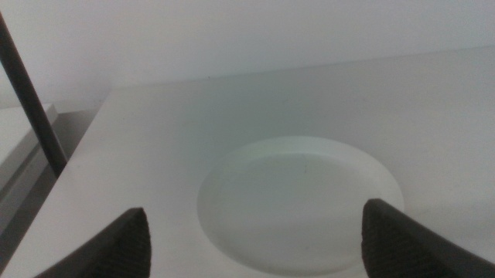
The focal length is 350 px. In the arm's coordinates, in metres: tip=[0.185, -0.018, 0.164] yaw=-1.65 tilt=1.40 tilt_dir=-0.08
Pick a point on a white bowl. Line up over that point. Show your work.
White bowl: at (254, 210)
Spot straight below the gripper: below the picture
Gap right in the picture: about -0.003 m
Gap up in the picture: about 0.167 m
Picture right, in the arm's axes = (cos(yaw), sin(yaw)) = (cos(-1.65), sin(-1.65)) = (-0.079, -0.997)
Picture up, in the arm's axes = (-sin(yaw), cos(yaw)) = (0.997, -0.079)
Move = gap right * picture right + gap up * picture up = -0.003 * (-0.079, -0.997) + 0.167 * (0.997, -0.079) = (0.167, -0.010) m
Target = tip + move = (0.185, -0.018) + (0.167, -0.010) = (0.352, -0.028) m
Length of the move = sqrt(0.167^2 + (-0.010)^2) = 0.167 m
Already lined up (within 0.02 m)? 0.167 >= 0.02, so no
